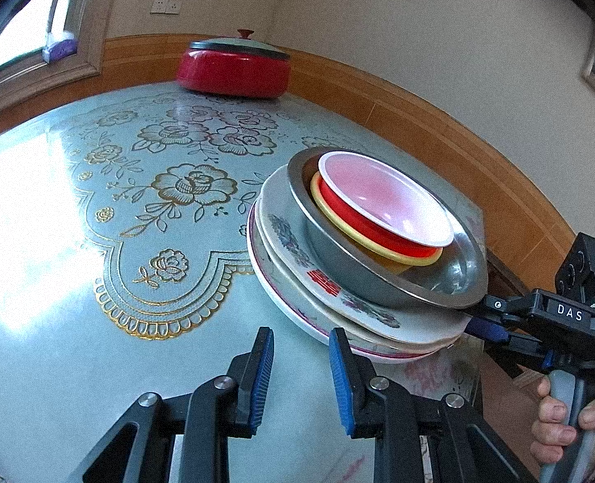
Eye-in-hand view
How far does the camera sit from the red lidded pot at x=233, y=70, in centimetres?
50.4 centimetres
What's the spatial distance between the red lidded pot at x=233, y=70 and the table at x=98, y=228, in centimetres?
52.6 centimetres
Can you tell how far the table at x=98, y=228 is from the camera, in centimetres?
17.3 centimetres
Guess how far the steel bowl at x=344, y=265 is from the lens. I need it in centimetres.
13.9 centimetres
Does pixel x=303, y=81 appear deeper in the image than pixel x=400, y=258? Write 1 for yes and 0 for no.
1
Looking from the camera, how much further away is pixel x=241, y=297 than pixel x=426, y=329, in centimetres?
4.2 centimetres
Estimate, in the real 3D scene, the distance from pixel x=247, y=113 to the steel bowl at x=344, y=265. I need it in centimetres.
47.0 centimetres
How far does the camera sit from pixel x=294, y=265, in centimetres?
13.7 centimetres
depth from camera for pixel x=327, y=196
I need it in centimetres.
15.6 centimetres
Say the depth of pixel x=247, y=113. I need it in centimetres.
48.5 centimetres
